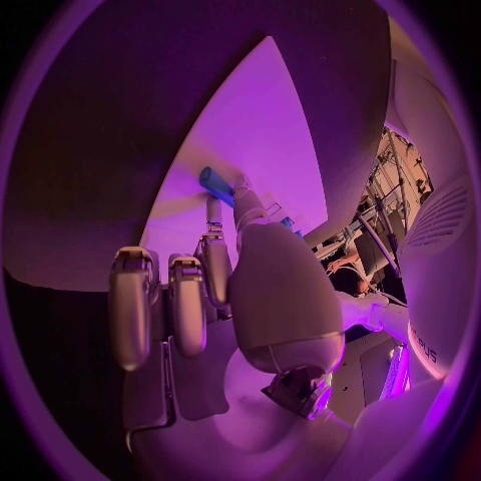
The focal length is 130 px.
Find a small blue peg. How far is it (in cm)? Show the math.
Pixel: (211, 180)
Edges: (212, 195), (224, 181)
Span in pixels = sqrt((224 - 212)^2 + (195 - 181)^2) = 18 px
Actual span ≈ 1.5 cm
Distance from the camera = focal length * actual span / span in pixels = 130 * 1.5 / 18 = 10.8 cm
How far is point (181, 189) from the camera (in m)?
0.114
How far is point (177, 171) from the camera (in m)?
0.098
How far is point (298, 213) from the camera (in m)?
0.238
